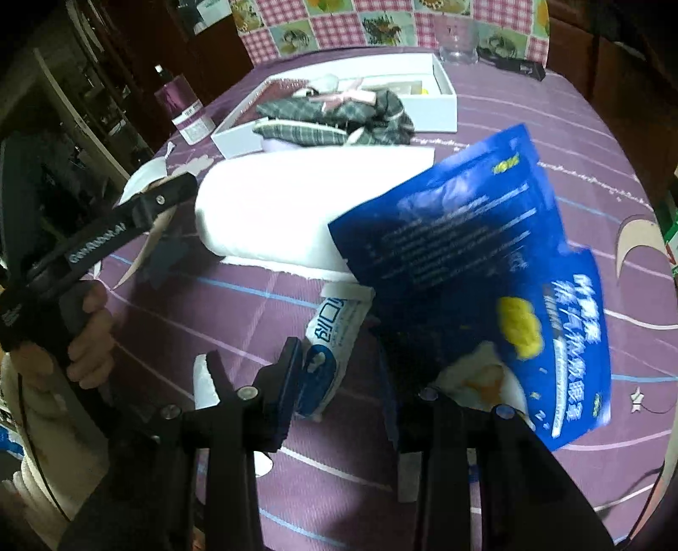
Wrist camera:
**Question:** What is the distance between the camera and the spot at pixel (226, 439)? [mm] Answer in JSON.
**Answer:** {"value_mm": 58}

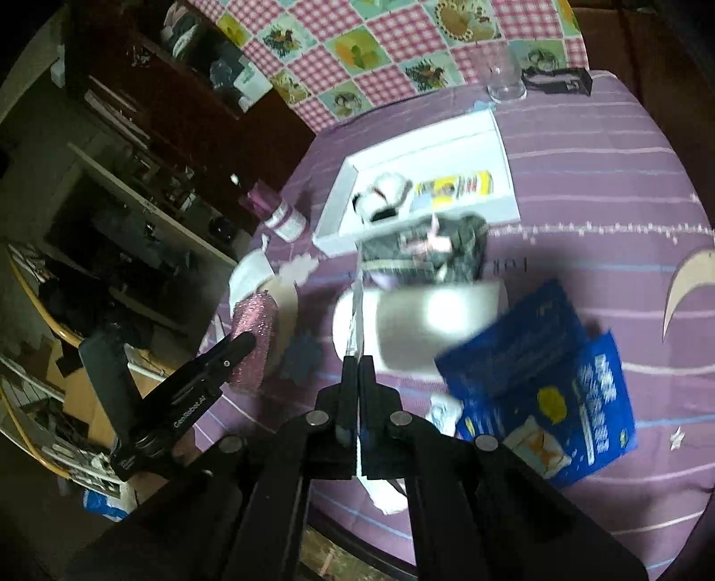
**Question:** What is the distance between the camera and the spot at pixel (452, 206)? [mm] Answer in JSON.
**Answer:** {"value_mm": 255}

